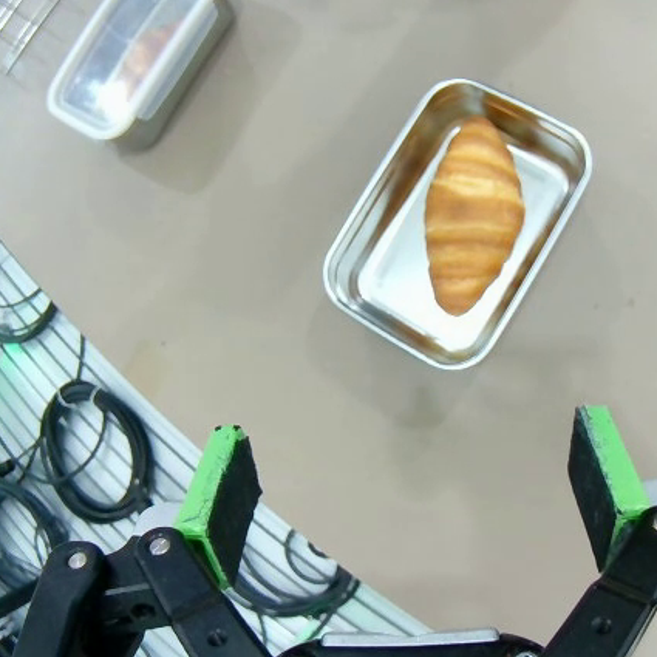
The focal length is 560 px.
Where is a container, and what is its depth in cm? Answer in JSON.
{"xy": [376, 271], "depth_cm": 42.9}
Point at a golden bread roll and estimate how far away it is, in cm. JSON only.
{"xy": [475, 211], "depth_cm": 37.2}
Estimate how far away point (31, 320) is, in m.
0.665
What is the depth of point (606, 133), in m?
0.408
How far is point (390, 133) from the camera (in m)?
0.441
